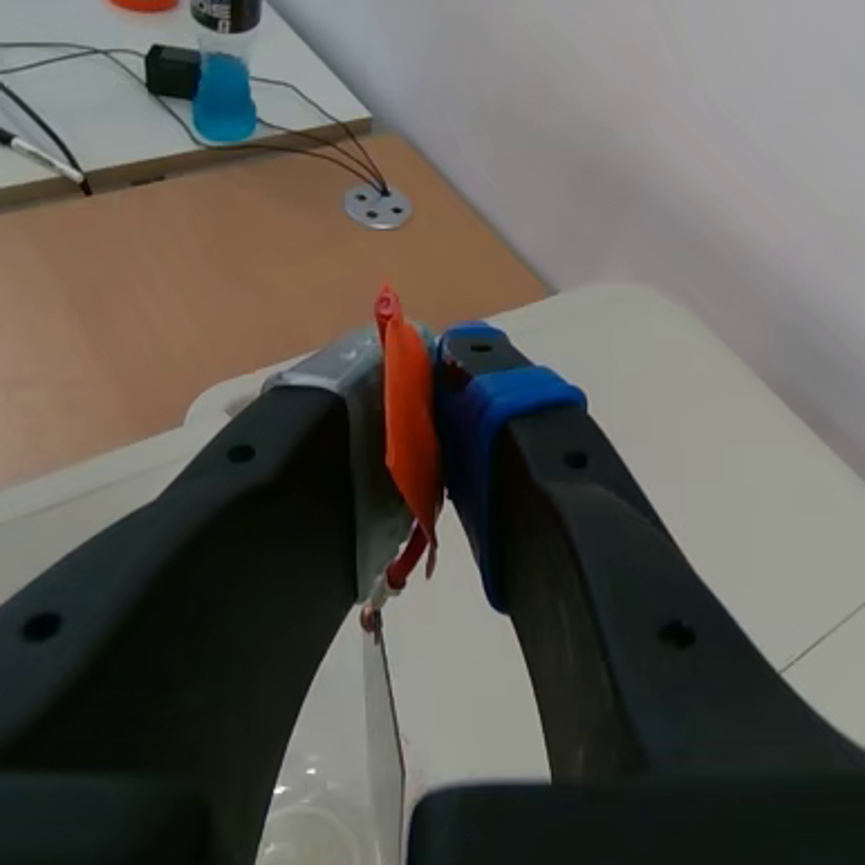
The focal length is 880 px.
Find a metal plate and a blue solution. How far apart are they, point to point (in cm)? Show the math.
Metal plate: at (375, 209), depth: about 96.3 cm
Blue solution: at (225, 113), depth: about 96.0 cm
Gap across the image: about 19.6 cm
Depth gap = 96.3 - 96.0 = 0.3 cm
Total distance = sqrt(gap across the image^2 + depth gap^2) = sqrt(19.6^2 + 0.3^2) = 19.6 cm
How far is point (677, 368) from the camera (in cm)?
58.5
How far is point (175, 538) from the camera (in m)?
0.07
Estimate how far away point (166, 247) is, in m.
0.85
